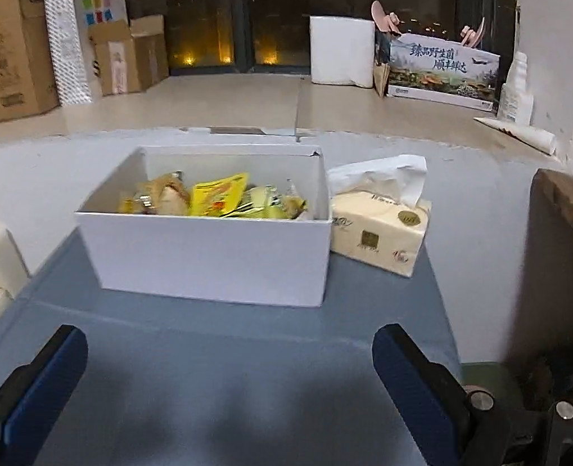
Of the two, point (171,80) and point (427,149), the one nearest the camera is point (427,149).
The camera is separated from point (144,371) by 31.5 cm.
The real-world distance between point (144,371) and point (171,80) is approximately 88.9 cm.
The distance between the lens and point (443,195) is 57.7 cm.
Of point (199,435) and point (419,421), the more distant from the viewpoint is point (199,435).
